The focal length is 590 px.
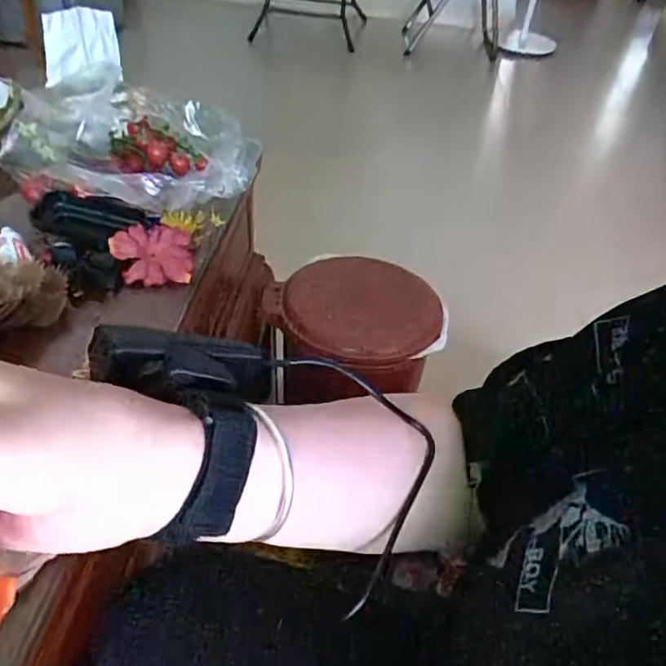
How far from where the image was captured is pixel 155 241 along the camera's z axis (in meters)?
0.615

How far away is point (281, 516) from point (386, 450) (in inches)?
3.09

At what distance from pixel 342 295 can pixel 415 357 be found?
0.542 ft

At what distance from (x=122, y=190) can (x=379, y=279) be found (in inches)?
18.08

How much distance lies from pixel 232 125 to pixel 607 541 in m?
0.648

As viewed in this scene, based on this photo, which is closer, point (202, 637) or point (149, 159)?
point (202, 637)

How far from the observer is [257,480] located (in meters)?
0.261

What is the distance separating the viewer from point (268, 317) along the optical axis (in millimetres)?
939

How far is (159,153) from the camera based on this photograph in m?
0.754

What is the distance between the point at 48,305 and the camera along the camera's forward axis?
54.1cm

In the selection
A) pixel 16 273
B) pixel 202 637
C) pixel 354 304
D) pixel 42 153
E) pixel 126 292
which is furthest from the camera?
pixel 354 304

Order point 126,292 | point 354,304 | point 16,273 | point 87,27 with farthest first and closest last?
point 354,304, point 87,27, point 126,292, point 16,273

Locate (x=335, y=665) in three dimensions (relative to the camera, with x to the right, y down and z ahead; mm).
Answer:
(1, 226, 403)

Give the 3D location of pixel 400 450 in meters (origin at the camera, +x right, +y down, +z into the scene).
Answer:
(0.036, 0.063, 0.318)

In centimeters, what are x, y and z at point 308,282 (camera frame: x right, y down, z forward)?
(-3.9, -8.2, 96.7)

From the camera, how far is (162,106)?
0.721 m

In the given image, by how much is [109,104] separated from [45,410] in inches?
24.55

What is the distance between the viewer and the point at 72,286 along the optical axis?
572mm

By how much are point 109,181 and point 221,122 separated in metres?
0.164

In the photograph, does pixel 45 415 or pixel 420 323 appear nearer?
pixel 45 415

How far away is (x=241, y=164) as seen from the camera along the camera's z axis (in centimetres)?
66.7

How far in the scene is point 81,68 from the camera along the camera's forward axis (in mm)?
722

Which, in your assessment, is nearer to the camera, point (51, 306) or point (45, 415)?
point (45, 415)
